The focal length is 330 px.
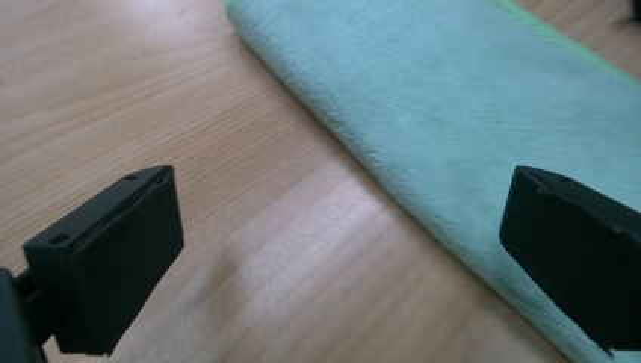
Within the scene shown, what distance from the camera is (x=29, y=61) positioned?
16.1 centimetres

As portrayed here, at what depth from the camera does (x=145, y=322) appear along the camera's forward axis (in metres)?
0.108

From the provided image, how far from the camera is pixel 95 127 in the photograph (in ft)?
0.470

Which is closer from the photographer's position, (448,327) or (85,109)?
(448,327)

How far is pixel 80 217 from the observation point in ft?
0.200

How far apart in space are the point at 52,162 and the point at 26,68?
0.062m

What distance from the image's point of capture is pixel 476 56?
153 mm

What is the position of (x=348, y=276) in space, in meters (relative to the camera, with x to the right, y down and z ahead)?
(0.010, 0.033, 0.115)

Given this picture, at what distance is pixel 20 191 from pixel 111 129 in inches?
1.60

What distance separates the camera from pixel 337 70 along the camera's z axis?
0.145 meters

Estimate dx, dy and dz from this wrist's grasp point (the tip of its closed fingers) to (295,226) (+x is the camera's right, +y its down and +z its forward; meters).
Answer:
(-0.019, 0.015, 0.011)

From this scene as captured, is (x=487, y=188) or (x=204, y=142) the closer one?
(x=487, y=188)

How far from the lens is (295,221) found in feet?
0.406

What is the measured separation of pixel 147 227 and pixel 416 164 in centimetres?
9.5

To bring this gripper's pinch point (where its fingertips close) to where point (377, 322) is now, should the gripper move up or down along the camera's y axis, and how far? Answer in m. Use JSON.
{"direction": "down", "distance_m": 0.045}

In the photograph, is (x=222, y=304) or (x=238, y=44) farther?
(x=238, y=44)

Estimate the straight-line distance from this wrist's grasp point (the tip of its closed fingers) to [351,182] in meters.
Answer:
0.020

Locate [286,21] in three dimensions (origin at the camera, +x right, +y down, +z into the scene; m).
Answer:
(-0.016, -0.076, 0.155)

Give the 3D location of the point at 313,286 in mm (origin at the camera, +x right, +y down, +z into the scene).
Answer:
(-2, 36, 113)

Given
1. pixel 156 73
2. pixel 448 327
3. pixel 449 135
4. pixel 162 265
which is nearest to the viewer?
pixel 162 265

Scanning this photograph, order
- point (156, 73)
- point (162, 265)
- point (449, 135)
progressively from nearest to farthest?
point (162, 265) → point (449, 135) → point (156, 73)

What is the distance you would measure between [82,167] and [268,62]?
91 mm

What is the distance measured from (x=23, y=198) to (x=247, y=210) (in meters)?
0.089

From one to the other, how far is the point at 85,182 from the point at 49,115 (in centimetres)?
4.3

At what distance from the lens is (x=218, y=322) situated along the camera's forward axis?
10.8 centimetres

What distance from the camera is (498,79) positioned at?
0.483 feet

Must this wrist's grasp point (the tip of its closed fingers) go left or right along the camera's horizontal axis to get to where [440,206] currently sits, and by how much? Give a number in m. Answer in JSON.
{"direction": "right", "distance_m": 0.034}
